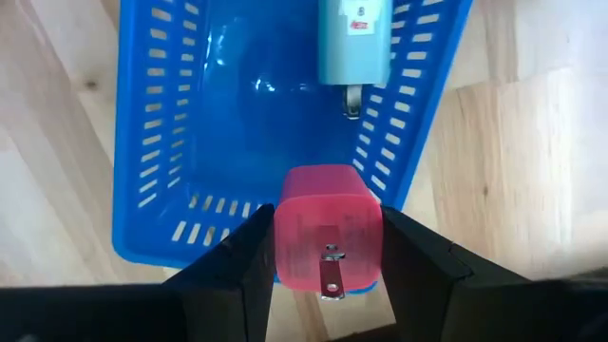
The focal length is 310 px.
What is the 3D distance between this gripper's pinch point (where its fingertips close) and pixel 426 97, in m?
0.060

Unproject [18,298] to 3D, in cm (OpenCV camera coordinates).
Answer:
(-3.1, 1.4, 3.4)

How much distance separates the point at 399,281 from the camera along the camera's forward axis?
87 mm

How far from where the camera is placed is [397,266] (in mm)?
87

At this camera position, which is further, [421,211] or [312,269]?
[421,211]

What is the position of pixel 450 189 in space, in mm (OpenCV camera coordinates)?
(90, 12, 187)

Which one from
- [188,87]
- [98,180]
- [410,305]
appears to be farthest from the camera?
[98,180]

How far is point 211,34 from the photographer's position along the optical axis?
0.153 metres

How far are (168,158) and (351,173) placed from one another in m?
0.085

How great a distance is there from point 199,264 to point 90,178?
0.476ft

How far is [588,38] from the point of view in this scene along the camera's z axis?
165 mm

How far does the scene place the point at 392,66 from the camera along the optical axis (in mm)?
140

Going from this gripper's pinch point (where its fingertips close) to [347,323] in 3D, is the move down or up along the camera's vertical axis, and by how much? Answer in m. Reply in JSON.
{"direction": "down", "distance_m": 0.089}

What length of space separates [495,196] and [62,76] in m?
0.252

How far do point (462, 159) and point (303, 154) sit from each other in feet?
0.307

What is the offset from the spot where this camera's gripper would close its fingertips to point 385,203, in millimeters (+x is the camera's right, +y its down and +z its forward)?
(26, -4, 26)

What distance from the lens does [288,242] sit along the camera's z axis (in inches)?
3.72

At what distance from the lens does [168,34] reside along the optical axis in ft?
0.398

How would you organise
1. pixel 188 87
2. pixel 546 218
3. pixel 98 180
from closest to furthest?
pixel 188 87, pixel 98 180, pixel 546 218

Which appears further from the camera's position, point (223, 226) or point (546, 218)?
point (546, 218)

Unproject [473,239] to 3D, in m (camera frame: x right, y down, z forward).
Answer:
(0.110, 0.045, 0.198)

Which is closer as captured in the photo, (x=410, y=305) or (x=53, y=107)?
(x=410, y=305)

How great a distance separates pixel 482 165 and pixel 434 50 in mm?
98

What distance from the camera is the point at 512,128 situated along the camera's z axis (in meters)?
0.178

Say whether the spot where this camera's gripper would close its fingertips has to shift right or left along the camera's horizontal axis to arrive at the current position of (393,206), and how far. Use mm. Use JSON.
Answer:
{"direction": "right", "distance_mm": 28}

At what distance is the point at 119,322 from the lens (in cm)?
3.4

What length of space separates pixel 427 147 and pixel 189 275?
155 mm
